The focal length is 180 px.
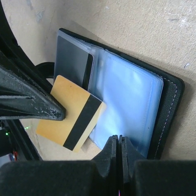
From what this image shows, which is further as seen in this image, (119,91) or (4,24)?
(4,24)

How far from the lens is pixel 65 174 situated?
1.33 inches

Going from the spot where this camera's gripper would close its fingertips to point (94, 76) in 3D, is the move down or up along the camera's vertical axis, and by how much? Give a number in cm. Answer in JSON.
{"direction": "up", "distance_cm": 5.7}

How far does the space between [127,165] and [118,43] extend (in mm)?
98

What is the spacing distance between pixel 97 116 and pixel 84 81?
35mm

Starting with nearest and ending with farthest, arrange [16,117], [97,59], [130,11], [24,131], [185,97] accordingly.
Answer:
[185,97] → [130,11] → [97,59] → [16,117] → [24,131]

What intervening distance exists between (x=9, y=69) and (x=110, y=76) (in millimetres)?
84

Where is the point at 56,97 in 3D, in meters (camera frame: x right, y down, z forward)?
(-0.040, 0.000, 0.179)

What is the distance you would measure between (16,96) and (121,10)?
0.12 meters

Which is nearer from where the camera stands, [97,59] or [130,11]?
[130,11]

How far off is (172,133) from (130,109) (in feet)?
0.12

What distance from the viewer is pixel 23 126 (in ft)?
1.33

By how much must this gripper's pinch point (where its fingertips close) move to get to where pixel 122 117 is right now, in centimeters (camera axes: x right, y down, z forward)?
(0.3, -2.1, 0.1)

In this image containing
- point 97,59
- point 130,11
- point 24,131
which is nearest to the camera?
point 130,11

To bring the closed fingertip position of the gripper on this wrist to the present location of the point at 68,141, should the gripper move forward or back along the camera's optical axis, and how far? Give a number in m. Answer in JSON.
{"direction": "forward", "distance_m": 0.054}

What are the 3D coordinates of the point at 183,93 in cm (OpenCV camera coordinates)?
(5.3, -0.3, 10.4)

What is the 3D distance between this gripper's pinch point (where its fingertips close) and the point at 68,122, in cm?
6.5

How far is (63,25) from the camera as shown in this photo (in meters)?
0.20

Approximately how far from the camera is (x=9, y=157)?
0.51 m

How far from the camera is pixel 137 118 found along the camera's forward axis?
0.428ft

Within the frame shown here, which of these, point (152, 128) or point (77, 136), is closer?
point (152, 128)

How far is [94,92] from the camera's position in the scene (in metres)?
0.17

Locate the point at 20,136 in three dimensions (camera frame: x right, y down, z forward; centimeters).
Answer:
(-17.4, 8.8, 42.5)

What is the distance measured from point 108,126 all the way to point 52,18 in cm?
14.7

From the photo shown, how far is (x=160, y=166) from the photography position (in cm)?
3.2

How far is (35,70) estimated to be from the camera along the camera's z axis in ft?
0.58

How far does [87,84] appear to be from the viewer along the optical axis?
0.551ft
